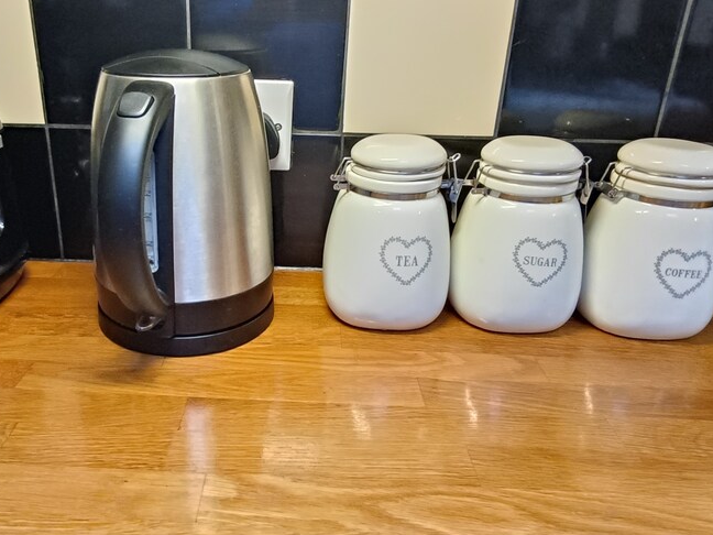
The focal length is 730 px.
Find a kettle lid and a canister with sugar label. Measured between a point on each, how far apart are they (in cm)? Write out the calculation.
Kettle lid: pixel (175, 64), depth: about 54.1 cm
Canister with sugar label: pixel (519, 236), depth: about 58.9 cm
Gap in the image plane: about 30.1 cm
Depth gap = 58.9 - 54.1 = 4.8 cm
Distance = sqrt(gap in the image plane^2 + depth gap^2) = sqrt(30.1^2 + 4.8^2) = 30.5 cm
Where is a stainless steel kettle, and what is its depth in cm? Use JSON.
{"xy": [182, 203], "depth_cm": 54.2}
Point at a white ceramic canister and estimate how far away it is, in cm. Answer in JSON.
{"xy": [658, 240], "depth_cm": 58.4}
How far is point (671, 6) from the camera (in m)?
0.624
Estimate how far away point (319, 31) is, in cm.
65.2
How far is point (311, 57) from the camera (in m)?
0.661
